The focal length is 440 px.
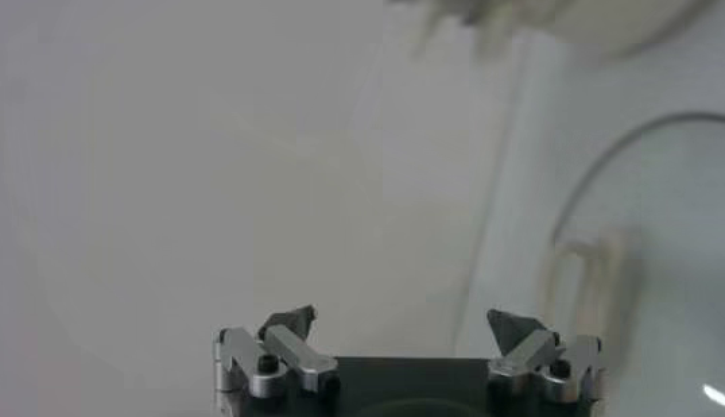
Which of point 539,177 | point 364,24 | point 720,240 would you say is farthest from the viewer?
point 364,24

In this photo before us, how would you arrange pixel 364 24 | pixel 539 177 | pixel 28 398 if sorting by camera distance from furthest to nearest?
1. pixel 28 398
2. pixel 364 24
3. pixel 539 177

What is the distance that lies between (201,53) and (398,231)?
0.401m

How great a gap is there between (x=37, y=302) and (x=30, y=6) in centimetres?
44.5

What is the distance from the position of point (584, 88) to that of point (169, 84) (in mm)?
574

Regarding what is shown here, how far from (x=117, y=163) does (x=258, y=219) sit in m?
0.227

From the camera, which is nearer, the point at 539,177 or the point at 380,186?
the point at 539,177

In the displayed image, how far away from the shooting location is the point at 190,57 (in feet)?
2.216

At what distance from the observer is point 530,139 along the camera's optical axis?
0.555 m

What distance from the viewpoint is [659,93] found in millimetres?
320

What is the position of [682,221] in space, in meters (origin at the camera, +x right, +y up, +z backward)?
(0.210, -0.009, -0.278)

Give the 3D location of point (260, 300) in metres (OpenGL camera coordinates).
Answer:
(-0.159, -0.143, -0.703)

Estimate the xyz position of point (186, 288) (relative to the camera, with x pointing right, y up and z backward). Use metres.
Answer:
(-0.273, -0.124, -0.703)

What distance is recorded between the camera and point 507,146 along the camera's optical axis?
635 mm

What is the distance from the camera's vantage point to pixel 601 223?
36.6 cm

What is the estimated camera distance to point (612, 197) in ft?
1.171

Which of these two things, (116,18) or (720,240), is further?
(116,18)

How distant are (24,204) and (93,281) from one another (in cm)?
15.3

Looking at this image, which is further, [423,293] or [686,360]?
[423,293]

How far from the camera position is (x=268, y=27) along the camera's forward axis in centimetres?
66.9

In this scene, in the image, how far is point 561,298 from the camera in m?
0.411

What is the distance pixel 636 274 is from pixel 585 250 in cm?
7.2

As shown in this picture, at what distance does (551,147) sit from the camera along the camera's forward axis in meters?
0.488
